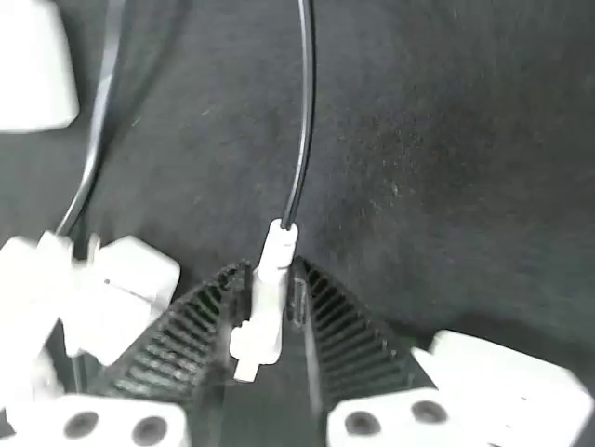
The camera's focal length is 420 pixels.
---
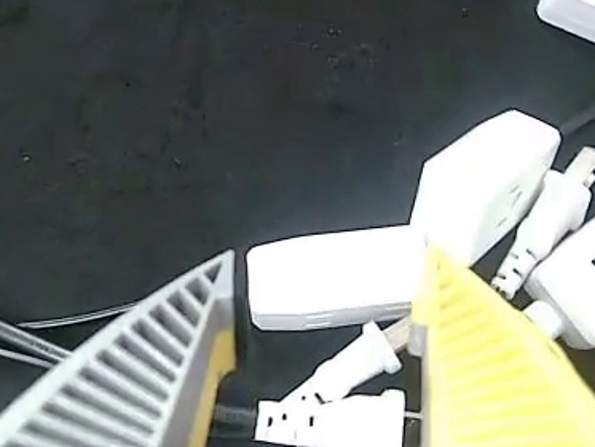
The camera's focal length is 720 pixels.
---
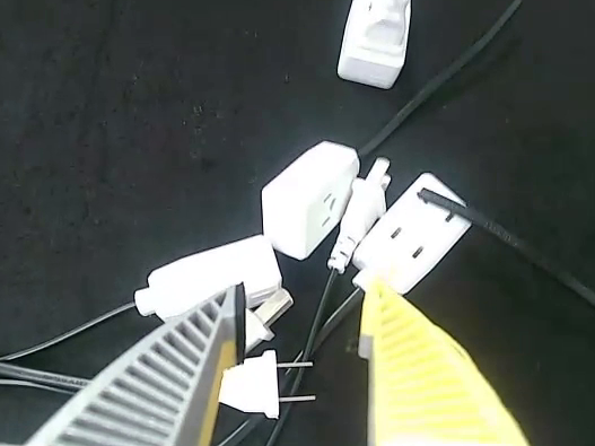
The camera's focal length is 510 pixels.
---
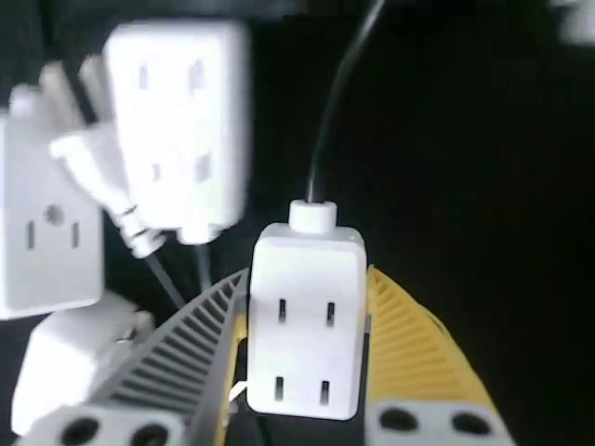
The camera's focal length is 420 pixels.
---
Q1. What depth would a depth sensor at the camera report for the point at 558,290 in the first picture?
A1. 15.2 centimeters.

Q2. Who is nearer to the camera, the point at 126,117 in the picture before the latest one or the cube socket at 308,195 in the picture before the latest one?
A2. The cube socket at 308,195 in the picture before the latest one.

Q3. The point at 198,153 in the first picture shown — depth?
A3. 17.5 centimeters.

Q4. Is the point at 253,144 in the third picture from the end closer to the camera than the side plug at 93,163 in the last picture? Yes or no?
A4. No.

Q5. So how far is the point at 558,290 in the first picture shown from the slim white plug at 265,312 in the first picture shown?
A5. 10.6 centimeters.

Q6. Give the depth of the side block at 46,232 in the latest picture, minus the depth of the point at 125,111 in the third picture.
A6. -12.8 centimeters.

